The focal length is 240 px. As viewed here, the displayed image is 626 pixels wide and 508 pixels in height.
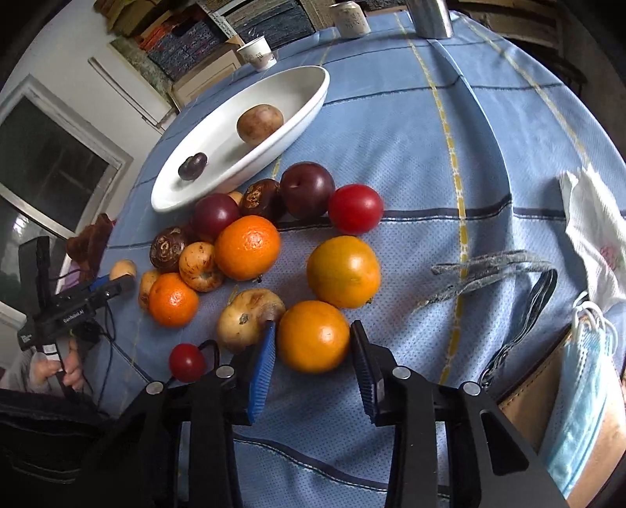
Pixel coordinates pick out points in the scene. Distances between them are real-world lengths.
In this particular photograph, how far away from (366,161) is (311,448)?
0.656 feet

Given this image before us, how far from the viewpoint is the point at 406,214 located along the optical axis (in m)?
0.142

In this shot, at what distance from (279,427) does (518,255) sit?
163 millimetres

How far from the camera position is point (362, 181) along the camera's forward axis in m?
0.167

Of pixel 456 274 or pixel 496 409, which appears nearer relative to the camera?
pixel 496 409

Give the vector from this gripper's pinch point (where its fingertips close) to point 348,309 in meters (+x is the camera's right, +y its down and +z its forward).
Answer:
(0.018, -0.012, 0.007)

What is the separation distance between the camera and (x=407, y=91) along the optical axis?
189 mm

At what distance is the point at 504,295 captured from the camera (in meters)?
0.088

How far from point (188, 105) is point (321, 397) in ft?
2.861

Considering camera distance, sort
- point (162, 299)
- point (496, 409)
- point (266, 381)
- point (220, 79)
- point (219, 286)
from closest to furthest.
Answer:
point (496, 409), point (266, 381), point (162, 299), point (219, 286), point (220, 79)

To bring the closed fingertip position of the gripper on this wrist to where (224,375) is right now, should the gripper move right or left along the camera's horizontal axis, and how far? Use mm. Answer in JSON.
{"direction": "left", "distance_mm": 33}

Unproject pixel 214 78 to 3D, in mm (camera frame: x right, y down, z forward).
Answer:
(-596, -1127, 1020)

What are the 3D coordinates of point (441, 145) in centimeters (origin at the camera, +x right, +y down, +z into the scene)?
(9.7, -9.2, 14.8)

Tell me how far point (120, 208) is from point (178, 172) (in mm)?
1254

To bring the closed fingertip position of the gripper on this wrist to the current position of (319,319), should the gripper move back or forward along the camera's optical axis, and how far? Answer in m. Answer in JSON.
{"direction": "back", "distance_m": 0.019}

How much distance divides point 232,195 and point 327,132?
109 millimetres

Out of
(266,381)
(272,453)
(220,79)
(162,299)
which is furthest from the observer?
(220,79)

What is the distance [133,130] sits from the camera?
1004 mm

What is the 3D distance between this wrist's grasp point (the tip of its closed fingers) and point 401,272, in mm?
58

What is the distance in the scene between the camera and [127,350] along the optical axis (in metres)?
0.231

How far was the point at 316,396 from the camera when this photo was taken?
12.1 centimetres

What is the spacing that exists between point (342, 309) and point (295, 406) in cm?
6.5

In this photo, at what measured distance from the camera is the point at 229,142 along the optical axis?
0.877 ft

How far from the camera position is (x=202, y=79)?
40.30 inches

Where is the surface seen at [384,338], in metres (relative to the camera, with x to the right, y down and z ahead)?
(0.036, 0.037, 0.117)

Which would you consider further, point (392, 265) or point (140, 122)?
point (140, 122)

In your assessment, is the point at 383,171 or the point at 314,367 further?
the point at 383,171
